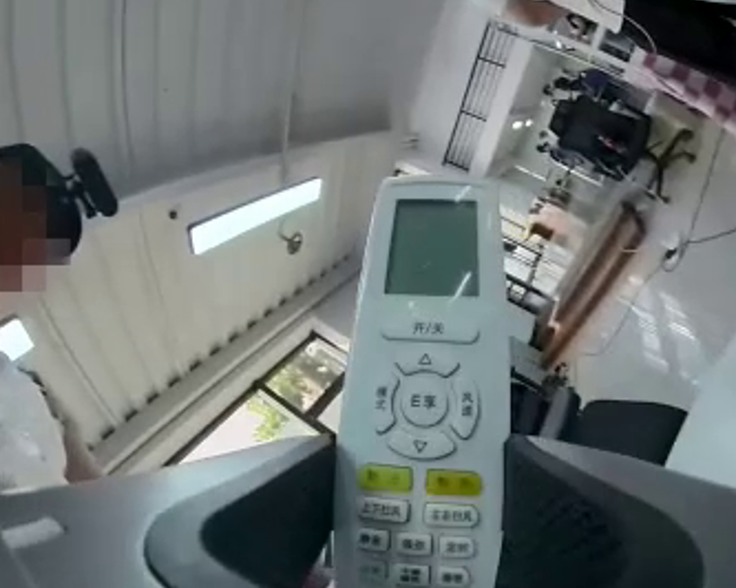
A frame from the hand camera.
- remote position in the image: x=421, y=403
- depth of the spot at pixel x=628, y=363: 1.65 m
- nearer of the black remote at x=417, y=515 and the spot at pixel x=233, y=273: no black remote in view
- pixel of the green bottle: no green bottle visible
